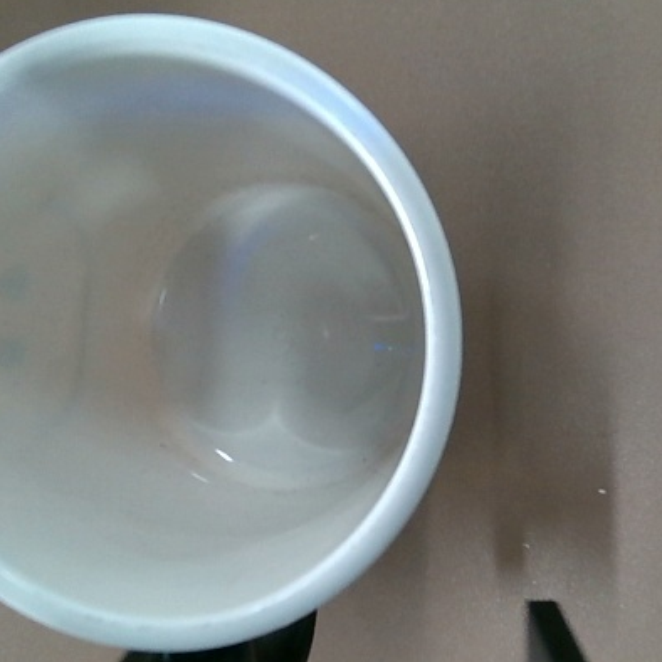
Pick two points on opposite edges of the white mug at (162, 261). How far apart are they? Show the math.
Real size ≈ 9.7 cm
Edges: (162, 17), (162, 651)
Size in the image = 651 − 17 = 634 px
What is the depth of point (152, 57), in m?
0.103
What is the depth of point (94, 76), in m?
0.105
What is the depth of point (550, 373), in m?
0.178
